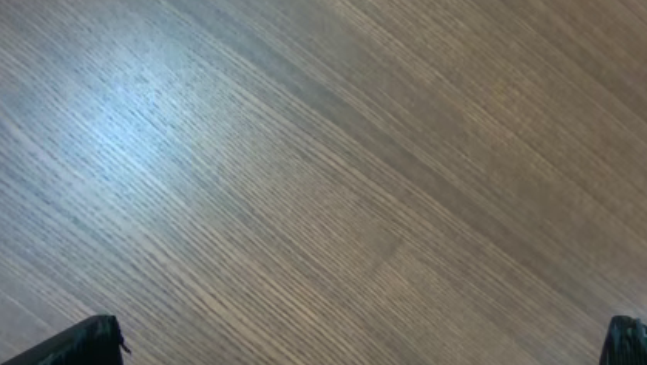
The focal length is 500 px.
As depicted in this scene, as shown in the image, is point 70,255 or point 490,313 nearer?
point 70,255

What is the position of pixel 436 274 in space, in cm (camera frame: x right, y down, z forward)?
(6.6, 5.3, 28.9)

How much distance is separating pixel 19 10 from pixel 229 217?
0.159 m

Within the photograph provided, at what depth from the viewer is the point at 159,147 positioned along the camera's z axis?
0.278 m

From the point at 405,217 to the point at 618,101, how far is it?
0.577 feet

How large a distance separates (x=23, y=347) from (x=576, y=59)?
0.363m

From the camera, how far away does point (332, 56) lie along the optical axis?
30.1 centimetres

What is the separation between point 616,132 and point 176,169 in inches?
11.09

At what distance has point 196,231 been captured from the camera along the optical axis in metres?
0.274

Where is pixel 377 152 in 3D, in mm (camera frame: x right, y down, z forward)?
(32, -18, 296)

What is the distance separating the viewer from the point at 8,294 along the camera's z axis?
0.844ft

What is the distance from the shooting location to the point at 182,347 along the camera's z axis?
26.4 cm

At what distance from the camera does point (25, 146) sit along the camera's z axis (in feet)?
0.882

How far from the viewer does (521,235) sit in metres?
0.300

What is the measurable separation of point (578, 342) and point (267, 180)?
21.0 cm

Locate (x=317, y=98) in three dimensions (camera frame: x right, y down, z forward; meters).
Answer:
(-0.003, -0.050, 0.295)

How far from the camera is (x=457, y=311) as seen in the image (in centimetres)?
28.7

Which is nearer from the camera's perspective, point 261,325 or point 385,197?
point 261,325

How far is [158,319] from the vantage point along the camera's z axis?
26.5cm

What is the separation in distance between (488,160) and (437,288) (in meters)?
0.085

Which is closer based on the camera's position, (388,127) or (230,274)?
(230,274)
